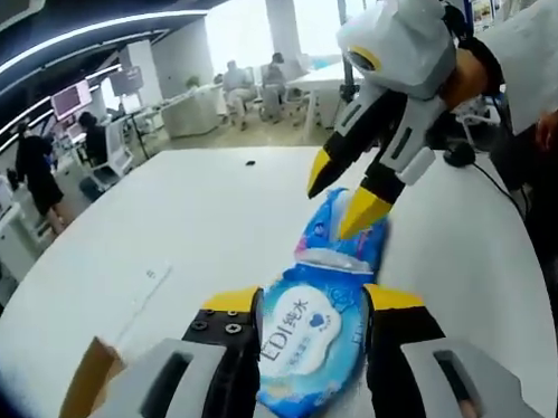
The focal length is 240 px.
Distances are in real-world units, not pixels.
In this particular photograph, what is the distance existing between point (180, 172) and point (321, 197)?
46.8 cm

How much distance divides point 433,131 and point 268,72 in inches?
144.73

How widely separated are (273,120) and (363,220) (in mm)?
3634

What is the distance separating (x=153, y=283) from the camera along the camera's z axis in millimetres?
344

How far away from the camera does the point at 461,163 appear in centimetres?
39.1

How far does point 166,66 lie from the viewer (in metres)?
4.760

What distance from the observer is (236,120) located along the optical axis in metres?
3.608

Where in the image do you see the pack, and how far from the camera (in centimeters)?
(308, 334), 20.2 centimeters

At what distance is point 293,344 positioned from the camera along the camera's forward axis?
19.6 centimetres

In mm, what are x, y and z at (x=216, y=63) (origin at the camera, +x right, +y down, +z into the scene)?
(-1517, -3160, 4408)

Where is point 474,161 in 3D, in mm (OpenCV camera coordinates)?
(438, -98, 390)

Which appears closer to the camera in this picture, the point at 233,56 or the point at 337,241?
the point at 337,241

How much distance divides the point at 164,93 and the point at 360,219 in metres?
6.656

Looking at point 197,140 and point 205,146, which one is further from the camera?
point 197,140

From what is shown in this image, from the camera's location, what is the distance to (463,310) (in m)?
0.191

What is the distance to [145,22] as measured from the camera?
10.747 ft

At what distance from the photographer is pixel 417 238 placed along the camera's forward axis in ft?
0.971

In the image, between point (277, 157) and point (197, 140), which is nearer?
point (277, 157)
